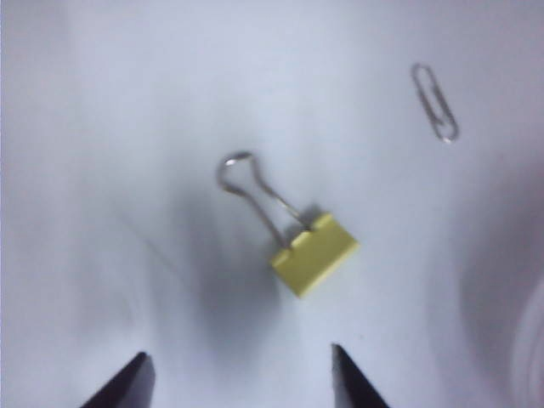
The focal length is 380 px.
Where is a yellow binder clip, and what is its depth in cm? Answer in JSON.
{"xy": [307, 259], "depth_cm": 12.1}
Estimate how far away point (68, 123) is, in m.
0.12
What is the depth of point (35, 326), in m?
0.12
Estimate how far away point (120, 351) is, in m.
0.12
